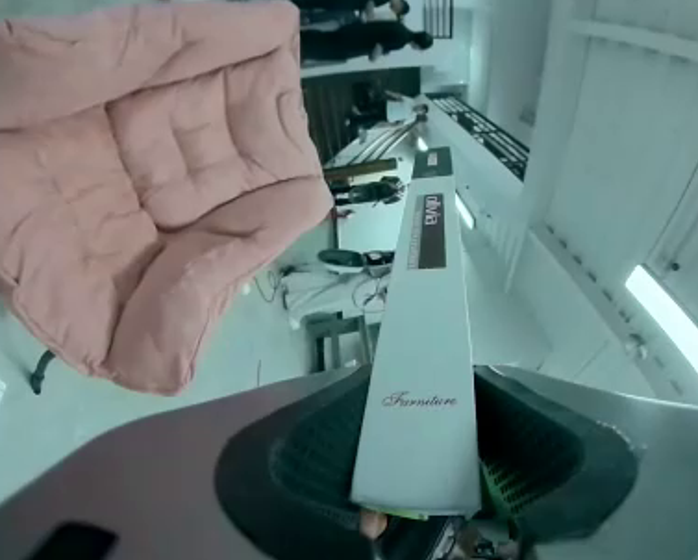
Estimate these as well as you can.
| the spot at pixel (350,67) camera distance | 277.7 cm |
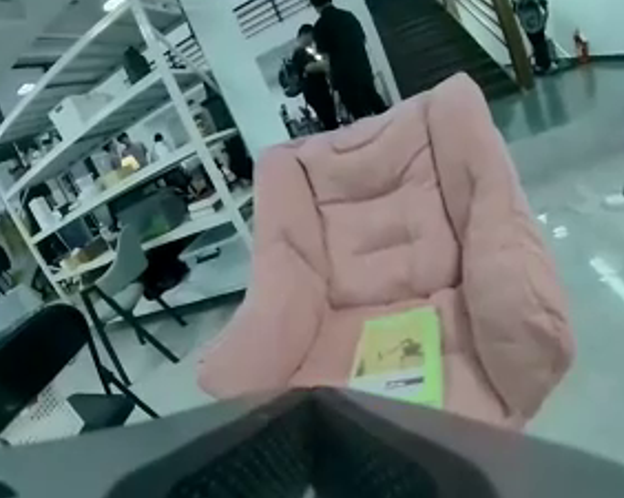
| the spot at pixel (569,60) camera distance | 304.6 cm |
